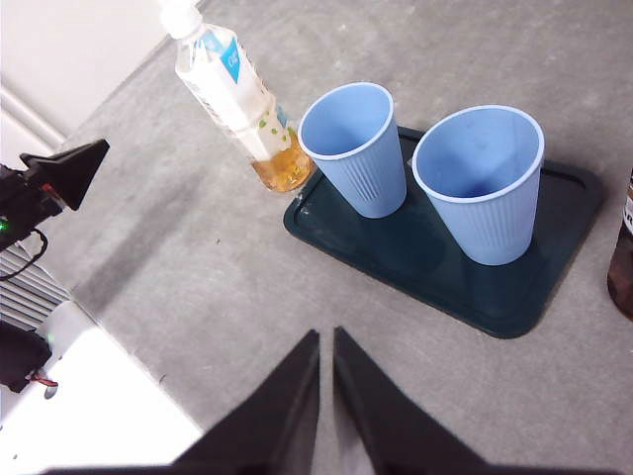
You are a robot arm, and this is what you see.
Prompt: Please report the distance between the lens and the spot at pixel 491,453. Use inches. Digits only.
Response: 11.8

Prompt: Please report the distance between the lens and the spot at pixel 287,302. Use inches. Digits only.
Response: 16.9

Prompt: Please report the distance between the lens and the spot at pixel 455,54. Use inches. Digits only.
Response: 20.2

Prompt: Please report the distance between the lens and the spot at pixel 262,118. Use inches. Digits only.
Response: 16.9

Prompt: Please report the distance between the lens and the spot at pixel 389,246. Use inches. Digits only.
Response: 16.2

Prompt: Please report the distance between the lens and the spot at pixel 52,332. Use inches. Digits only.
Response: 21.9

